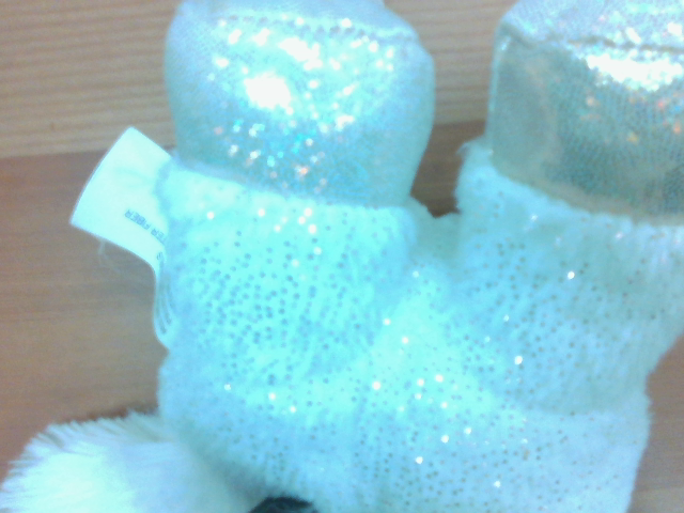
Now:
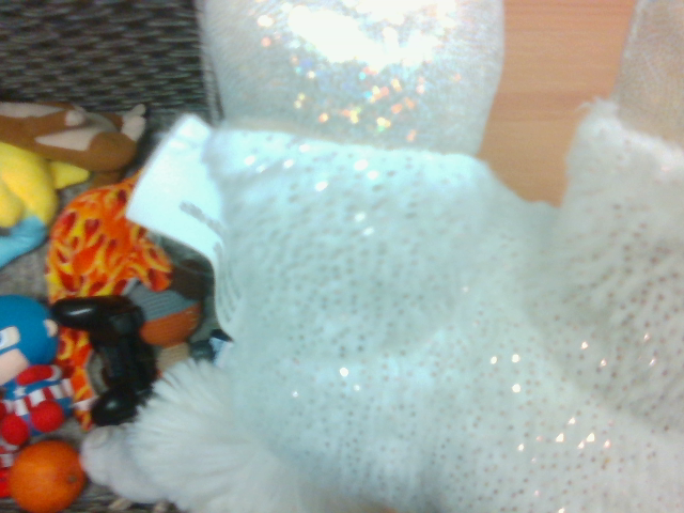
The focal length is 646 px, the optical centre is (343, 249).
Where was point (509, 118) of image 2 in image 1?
out of view
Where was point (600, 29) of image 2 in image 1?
out of view
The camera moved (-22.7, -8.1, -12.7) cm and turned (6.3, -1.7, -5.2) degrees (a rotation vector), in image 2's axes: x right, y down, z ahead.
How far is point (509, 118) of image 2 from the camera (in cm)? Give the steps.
Same point in image 1: out of view, so can't triangulate
Estimated depth ≈ 31.2 cm
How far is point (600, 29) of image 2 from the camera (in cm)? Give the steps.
Same point in image 1: out of view, so can't triangulate
Estimated depth ≈ 31.8 cm
